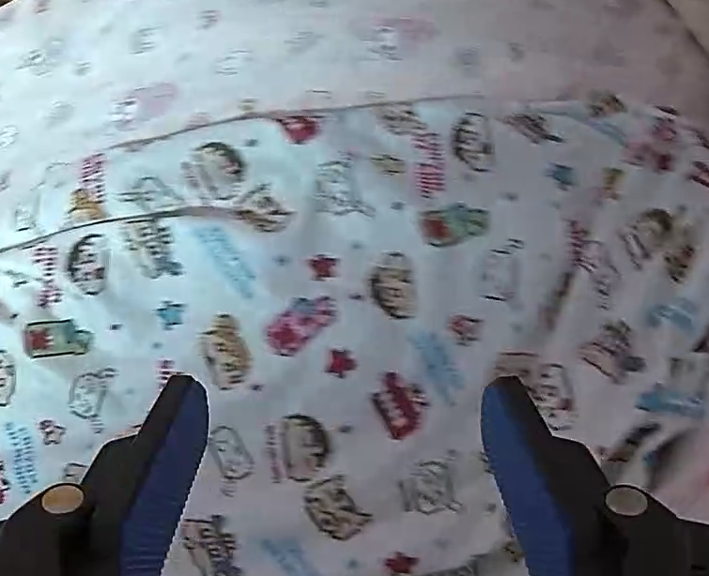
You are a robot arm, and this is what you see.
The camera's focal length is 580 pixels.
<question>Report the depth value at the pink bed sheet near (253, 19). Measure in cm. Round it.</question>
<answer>31</answer>
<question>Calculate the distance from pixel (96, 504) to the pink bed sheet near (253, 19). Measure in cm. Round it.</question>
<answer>30</answer>
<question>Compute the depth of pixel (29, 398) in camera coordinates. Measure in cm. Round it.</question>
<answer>25</answer>
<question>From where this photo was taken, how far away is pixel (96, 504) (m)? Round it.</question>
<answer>0.07</answer>
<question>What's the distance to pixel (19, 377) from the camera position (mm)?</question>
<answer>253</answer>
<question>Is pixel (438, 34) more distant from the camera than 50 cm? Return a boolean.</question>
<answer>False</answer>
